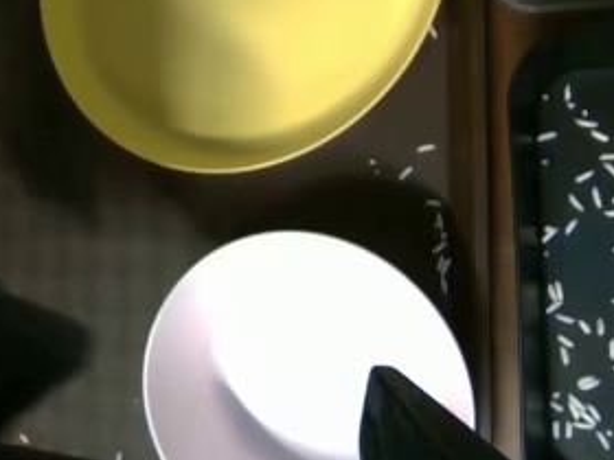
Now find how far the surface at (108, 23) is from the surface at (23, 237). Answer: 11.8 cm.
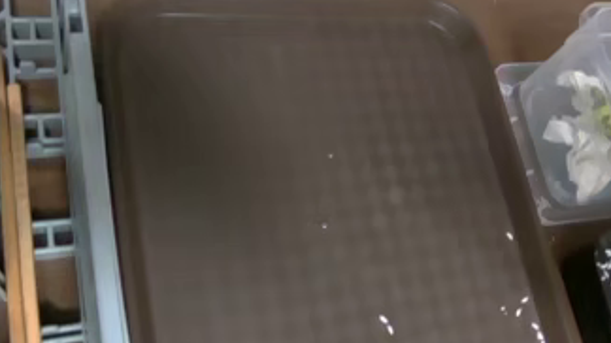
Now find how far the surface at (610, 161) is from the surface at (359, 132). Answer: 20.5 cm.
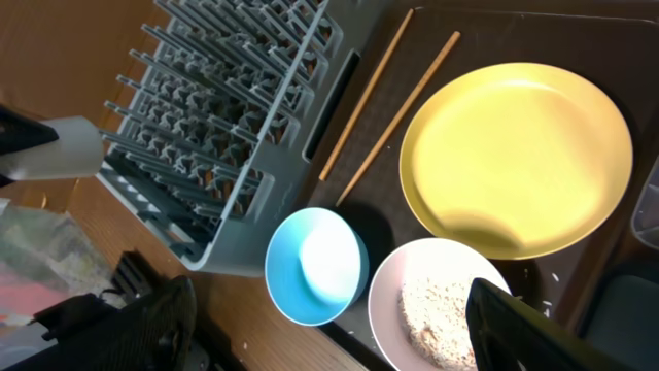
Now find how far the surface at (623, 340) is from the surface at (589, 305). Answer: 2.8 cm.
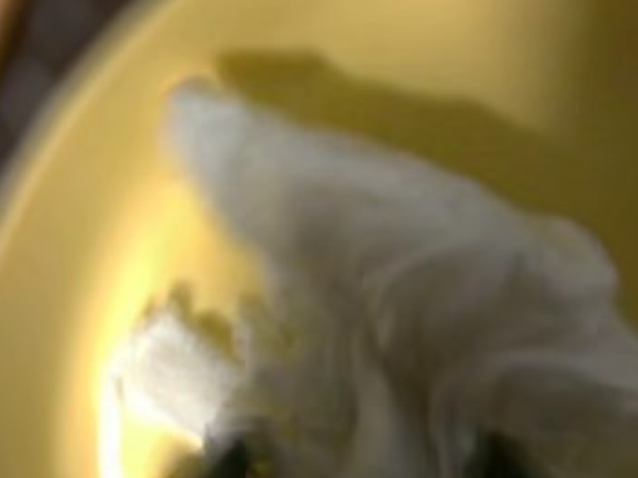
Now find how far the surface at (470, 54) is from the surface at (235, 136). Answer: 3.8 cm.
